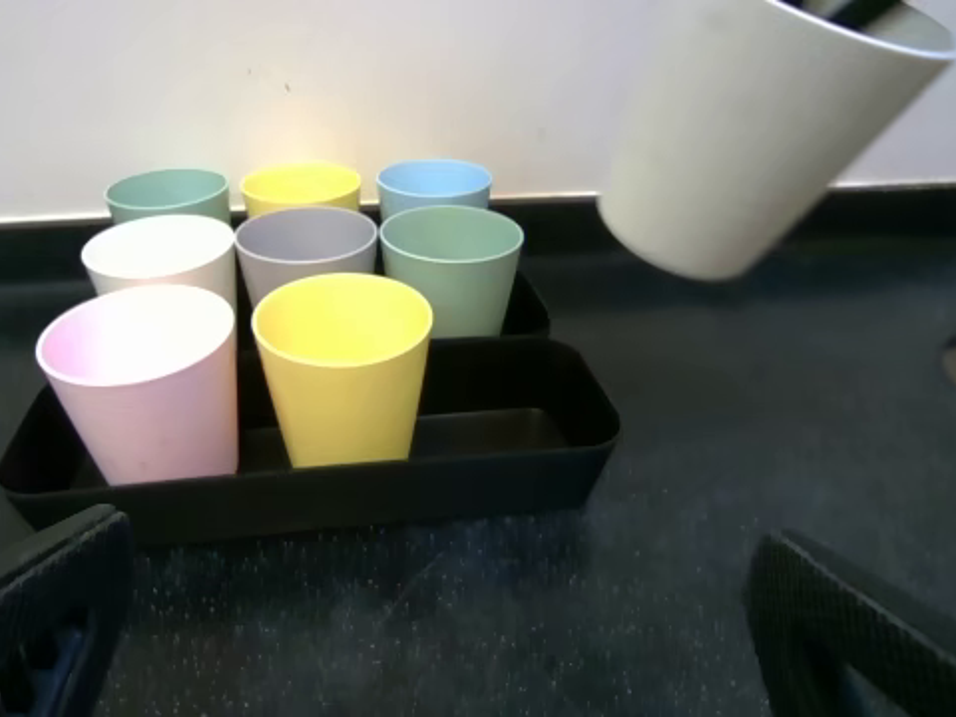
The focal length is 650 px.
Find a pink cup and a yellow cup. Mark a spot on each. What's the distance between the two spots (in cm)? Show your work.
Pink cup: pixel (134, 355), depth: about 28.8 cm
Yellow cup: pixel (343, 325), depth: about 30.4 cm
Offset across the image: about 9.3 cm
Depth offset = 30.4 - 28.8 = 1.6 cm
Straight-line distance = sqrt(offset across the image^2 + depth offset^2) = sqrt(9.3^2 + 1.6^2) = 9.4 cm
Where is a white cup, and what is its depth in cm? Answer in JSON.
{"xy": [771, 90], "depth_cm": 17.3}
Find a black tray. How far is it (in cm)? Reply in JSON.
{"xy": [520, 419], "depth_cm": 34.7}
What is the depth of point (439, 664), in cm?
23.4
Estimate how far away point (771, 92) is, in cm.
17.3
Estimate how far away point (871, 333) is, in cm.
42.9
